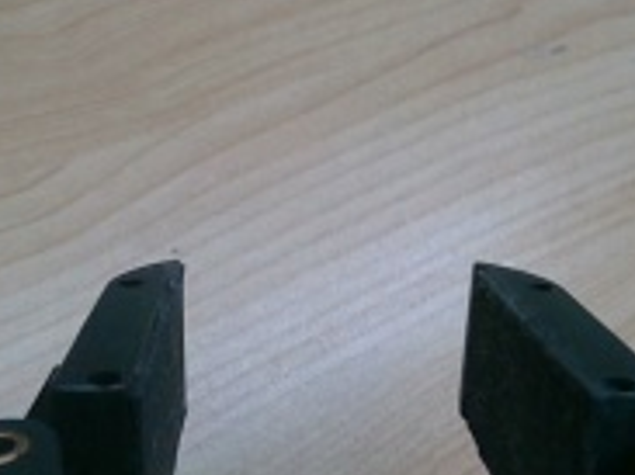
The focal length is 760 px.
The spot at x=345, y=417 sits 0.157 metres from the camera.
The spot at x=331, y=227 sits 0.187 metres from the camera.
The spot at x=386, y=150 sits 0.206 metres from the camera.
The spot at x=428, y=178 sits 0.203 metres from the camera.
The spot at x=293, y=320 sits 0.169 metres from the camera.
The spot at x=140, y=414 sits 0.073 metres from the camera.
